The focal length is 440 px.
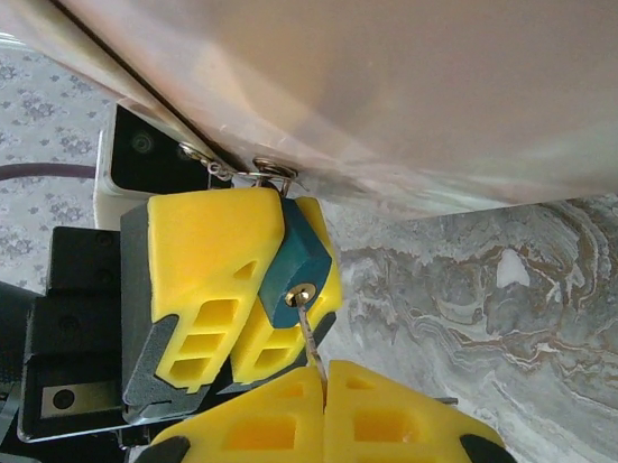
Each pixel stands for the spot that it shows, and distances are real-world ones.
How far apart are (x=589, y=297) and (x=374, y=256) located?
0.207 metres

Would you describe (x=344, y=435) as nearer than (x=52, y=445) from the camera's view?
Yes

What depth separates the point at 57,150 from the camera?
73.2 cm

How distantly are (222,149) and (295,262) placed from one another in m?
0.036

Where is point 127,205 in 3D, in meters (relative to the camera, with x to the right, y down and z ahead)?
(-0.075, -0.011, 0.182)

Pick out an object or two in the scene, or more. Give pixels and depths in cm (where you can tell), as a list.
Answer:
- key (310, 339)
- padlock (293, 269): 10.4 cm

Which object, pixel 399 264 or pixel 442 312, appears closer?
pixel 442 312

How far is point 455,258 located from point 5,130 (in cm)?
77.3

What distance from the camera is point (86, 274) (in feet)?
0.496

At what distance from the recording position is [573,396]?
159 millimetres

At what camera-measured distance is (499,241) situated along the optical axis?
205mm

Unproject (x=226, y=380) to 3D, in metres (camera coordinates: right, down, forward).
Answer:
(-0.027, 0.048, 0.144)

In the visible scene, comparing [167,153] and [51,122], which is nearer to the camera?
[167,153]

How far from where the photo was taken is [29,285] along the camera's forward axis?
687mm

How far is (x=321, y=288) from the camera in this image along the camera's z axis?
11.1cm

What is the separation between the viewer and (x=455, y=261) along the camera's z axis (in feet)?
0.788

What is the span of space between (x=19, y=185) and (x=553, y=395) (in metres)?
0.792

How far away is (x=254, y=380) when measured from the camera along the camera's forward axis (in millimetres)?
142
